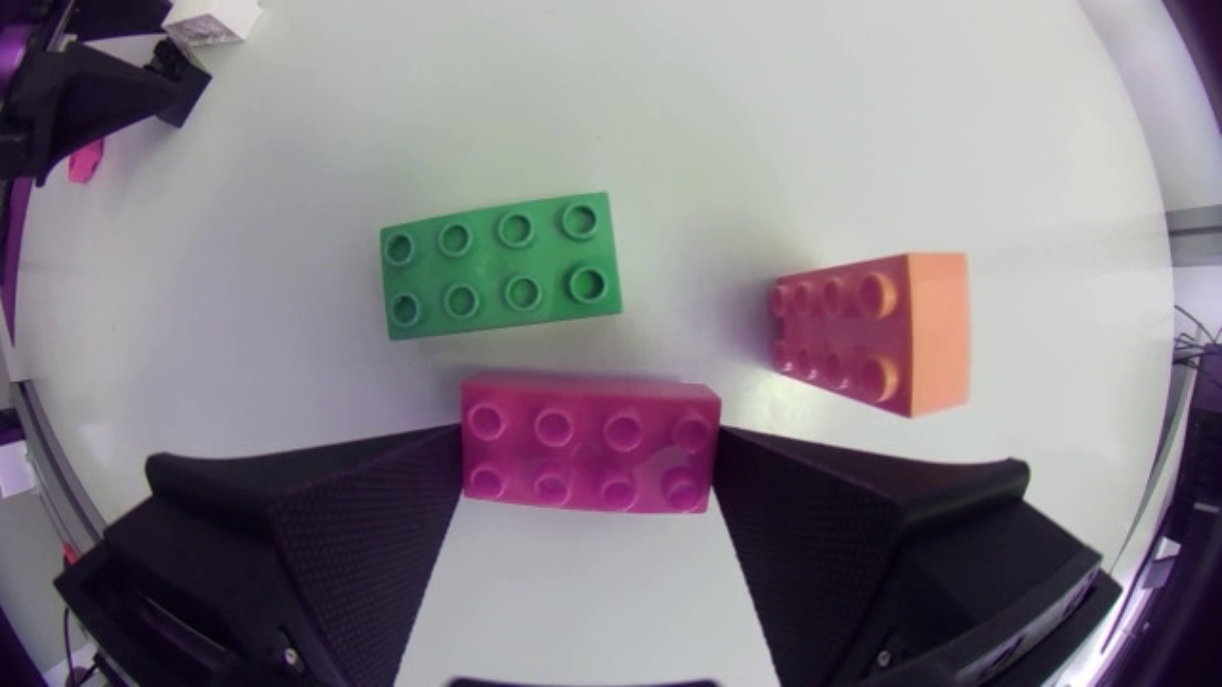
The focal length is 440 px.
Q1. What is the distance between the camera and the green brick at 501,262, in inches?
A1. Close to 4.2 inches.

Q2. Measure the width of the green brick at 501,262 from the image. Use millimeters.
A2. 31 millimeters or so.

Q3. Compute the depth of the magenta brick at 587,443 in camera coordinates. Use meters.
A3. The magenta brick at 587,443 sits about 0.103 meters away.

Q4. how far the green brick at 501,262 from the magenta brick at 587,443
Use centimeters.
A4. I'd say 5.0 centimeters.

